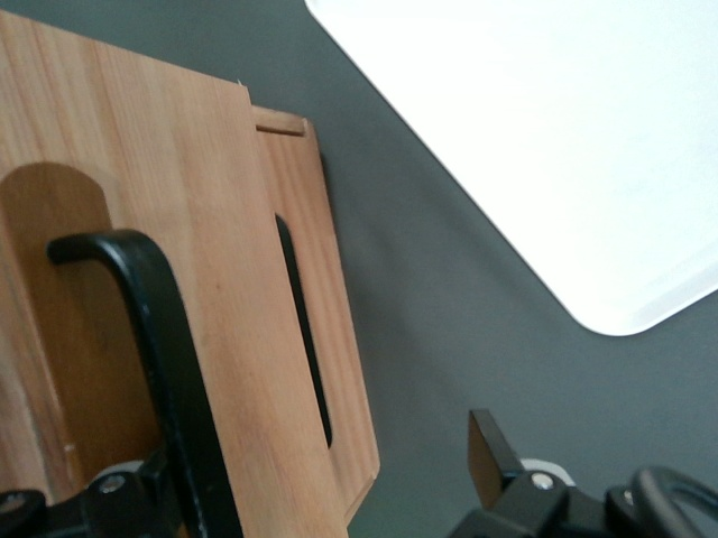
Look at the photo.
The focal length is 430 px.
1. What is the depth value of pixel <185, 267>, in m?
Close to 0.172 metres.
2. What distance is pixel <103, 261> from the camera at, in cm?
I'd estimate 11.9 centimetres.
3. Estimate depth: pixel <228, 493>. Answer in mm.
Maybe 131 millimetres.
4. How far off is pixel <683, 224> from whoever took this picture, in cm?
Close to 28.8 centimetres.
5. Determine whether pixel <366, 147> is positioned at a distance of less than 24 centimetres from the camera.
No.
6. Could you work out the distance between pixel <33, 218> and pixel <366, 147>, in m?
~0.281 metres
